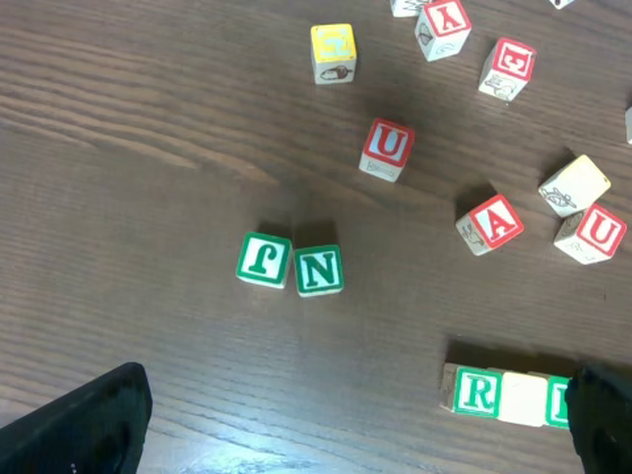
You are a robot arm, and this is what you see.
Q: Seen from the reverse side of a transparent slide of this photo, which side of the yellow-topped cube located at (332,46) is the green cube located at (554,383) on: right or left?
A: Left
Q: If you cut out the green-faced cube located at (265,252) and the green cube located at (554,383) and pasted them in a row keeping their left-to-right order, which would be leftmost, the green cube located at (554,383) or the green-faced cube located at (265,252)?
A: The green-faced cube
